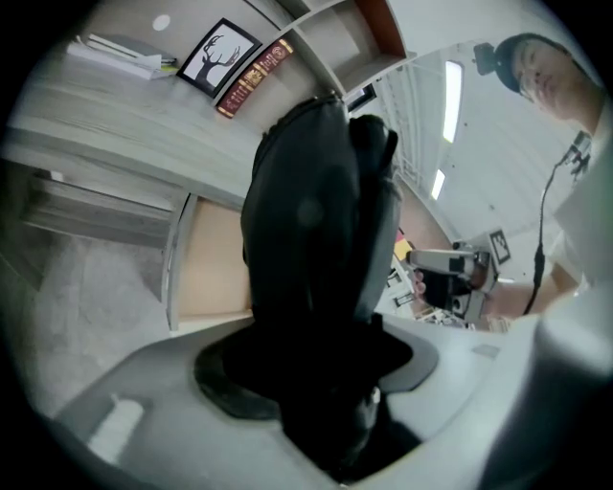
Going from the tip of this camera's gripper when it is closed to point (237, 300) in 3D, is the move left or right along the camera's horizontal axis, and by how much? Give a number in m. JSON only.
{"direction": "left", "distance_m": 0.168}

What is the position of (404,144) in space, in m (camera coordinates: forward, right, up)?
(3.340, 2.765, 2.926)

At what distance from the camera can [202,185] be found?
0.13m

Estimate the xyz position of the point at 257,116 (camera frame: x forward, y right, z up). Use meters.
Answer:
(0.397, -0.191, 0.453)

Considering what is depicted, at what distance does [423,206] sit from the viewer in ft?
13.40

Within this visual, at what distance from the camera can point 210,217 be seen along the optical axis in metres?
0.25

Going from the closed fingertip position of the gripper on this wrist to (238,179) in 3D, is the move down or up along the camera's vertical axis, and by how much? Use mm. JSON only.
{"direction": "up", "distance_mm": 143}

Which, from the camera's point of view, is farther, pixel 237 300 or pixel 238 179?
pixel 237 300

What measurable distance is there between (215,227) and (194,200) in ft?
0.31

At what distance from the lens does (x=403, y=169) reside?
440.9cm

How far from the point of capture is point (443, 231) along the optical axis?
3744 mm

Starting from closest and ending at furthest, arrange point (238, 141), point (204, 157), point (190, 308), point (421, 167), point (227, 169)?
1. point (204, 157)
2. point (227, 169)
3. point (190, 308)
4. point (238, 141)
5. point (421, 167)

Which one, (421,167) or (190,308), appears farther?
(421,167)

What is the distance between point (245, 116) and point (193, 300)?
1.863ft

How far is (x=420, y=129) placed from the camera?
90.81 inches

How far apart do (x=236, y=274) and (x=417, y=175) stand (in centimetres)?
564.7

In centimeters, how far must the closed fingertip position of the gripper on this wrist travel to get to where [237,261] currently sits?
24.5

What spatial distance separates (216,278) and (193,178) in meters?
0.20

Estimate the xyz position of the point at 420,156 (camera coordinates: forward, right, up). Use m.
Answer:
(3.103, 3.037, 2.440)

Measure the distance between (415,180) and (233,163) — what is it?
5.88 meters

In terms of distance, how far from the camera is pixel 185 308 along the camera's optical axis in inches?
7.65

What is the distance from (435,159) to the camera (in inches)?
102.57

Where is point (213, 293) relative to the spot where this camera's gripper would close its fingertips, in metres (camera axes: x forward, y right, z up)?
(0.133, -0.199, -0.044)

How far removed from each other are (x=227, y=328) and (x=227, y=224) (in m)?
0.26

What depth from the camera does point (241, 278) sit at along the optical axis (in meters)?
0.29

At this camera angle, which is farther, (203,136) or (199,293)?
(199,293)

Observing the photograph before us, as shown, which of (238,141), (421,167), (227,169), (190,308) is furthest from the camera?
(421,167)
